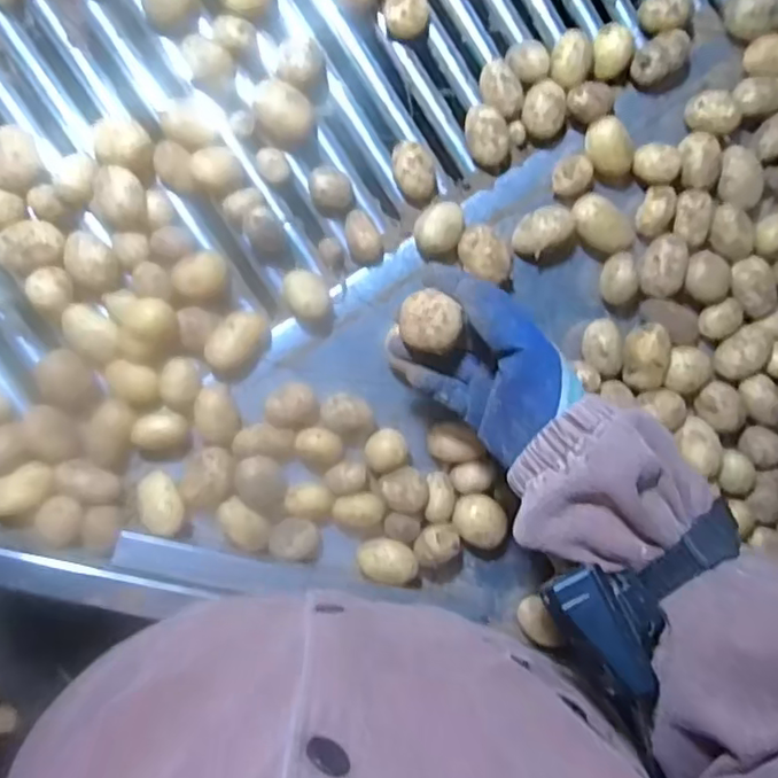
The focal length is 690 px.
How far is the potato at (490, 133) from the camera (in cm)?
55.5
